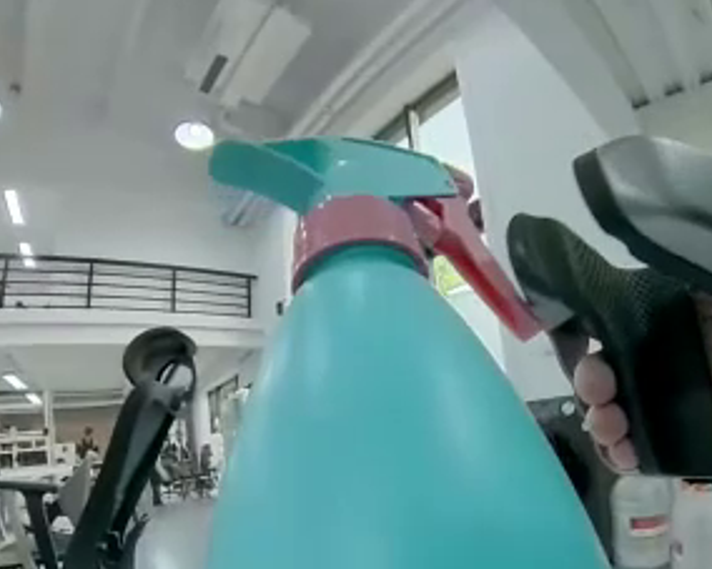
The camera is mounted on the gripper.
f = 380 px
(1) Which of the spot at pixel x=482, y=151 and the spot at pixel x=600, y=196 is the camera farther from? Answer in a sentence.
Solution: Of the two, the spot at pixel x=482, y=151 and the spot at pixel x=600, y=196, the farther is the spot at pixel x=482, y=151.
(2) Which of the spot at pixel x=648, y=517 and the spot at pixel x=432, y=86 is the camera farther from? Answer in a sentence.
Solution: Of the two, the spot at pixel x=648, y=517 and the spot at pixel x=432, y=86, the farther is the spot at pixel x=432, y=86.
(3) For this image, determine the depth of the spot at pixel x=372, y=109. In metres, please. Answer in a sentence.
Solution: Relative to the camera, the spot at pixel x=372, y=109 sits at a depth of 5.00 m.
